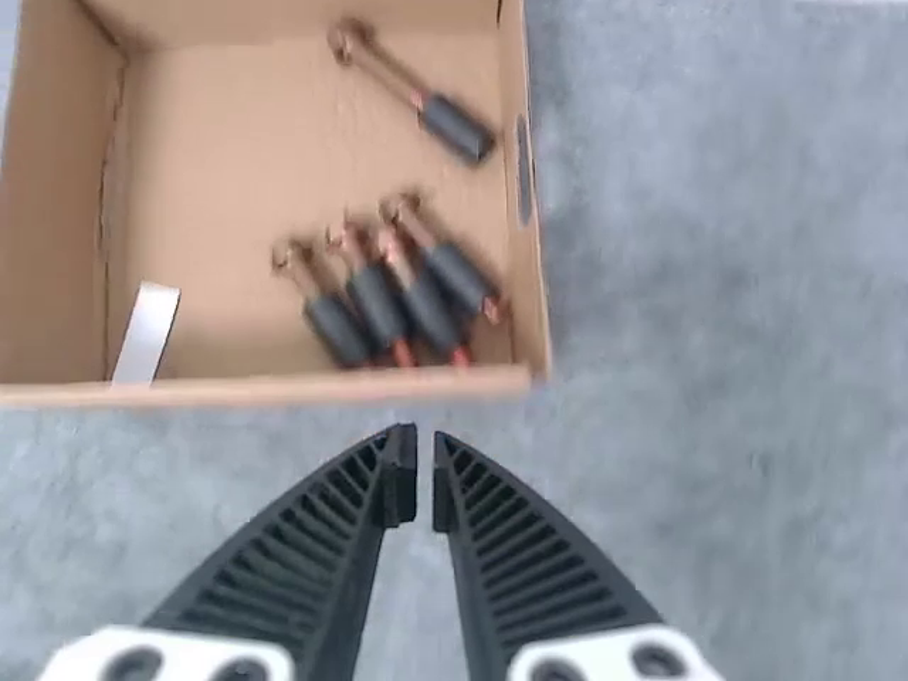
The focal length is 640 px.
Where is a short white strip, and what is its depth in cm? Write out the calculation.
Pixel: (144, 334)
Opposite edges: (127, 331), (166, 343)
Size in pixels = sqrt((166 - 127)**2 + (343 - 331)**2) = 41 px
Physical size ~ 1.8 cm
Distance from the camera = focal length * physical size / size in pixels = 640 * 1.8 / 41 = 28.1 cm
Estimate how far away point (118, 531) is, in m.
0.27
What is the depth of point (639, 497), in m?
0.27
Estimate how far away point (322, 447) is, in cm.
27.7
